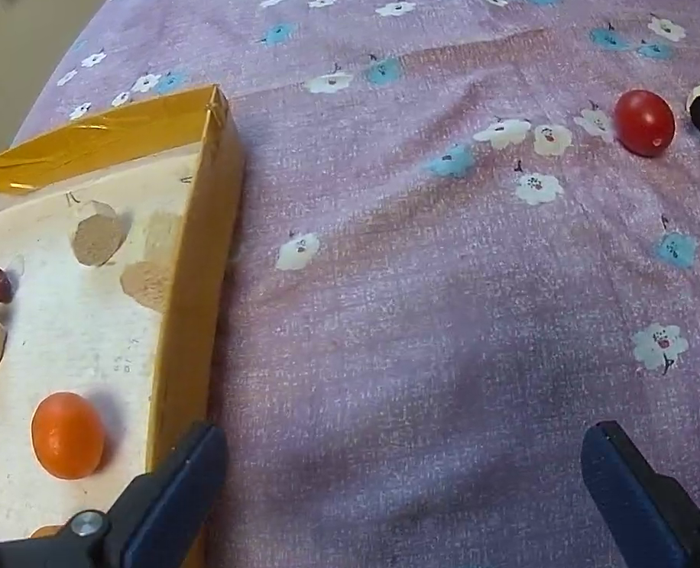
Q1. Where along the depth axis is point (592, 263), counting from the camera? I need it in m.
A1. About 0.161 m

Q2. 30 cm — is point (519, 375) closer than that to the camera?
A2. Yep

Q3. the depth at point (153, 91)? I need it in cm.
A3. About 29.9 cm

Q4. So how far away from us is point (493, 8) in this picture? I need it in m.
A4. About 0.255 m

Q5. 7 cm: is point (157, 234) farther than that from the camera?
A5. Yep

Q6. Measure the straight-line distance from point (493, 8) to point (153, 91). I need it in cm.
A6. About 23.9 cm

